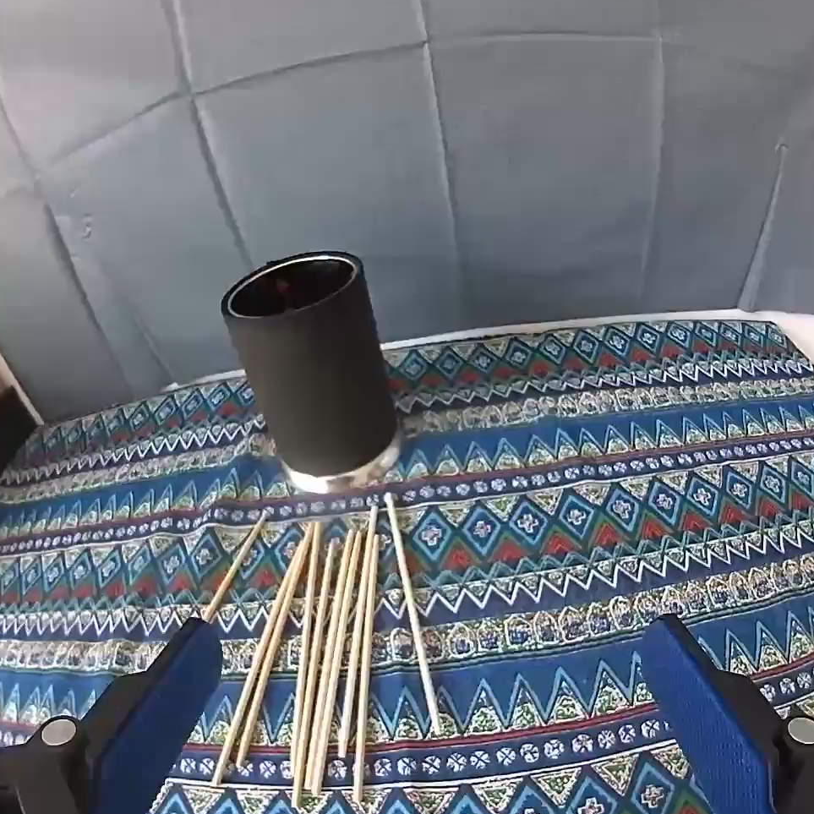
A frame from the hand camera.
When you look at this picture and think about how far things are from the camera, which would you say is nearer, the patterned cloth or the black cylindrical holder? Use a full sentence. Between the black cylindrical holder and the patterned cloth, the nearer to the camera turns out to be the black cylindrical holder.
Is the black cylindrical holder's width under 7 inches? yes
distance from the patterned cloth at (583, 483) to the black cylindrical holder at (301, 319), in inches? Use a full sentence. Going straight from the patterned cloth at (583, 483) to the black cylindrical holder at (301, 319) covers 9.7 inches.
